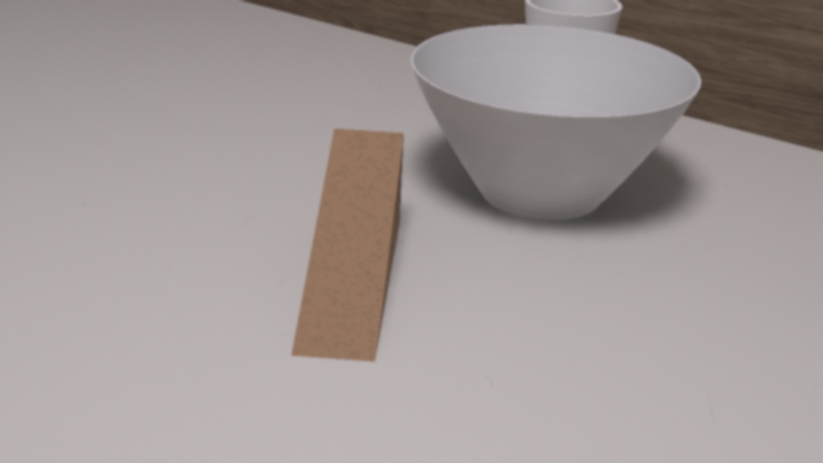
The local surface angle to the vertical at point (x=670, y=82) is 26 degrees.
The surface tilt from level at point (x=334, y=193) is 21 degrees.
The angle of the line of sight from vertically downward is 63 degrees.
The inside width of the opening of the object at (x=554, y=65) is 18.0 centimetres.
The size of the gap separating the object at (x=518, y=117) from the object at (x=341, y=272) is 2.6 centimetres.
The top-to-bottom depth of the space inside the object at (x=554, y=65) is 8.9 centimetres.
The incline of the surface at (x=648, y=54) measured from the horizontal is 68 degrees.
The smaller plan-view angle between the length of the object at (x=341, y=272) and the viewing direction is 3 degrees.
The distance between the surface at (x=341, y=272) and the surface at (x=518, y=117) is 13.5 centimetres.
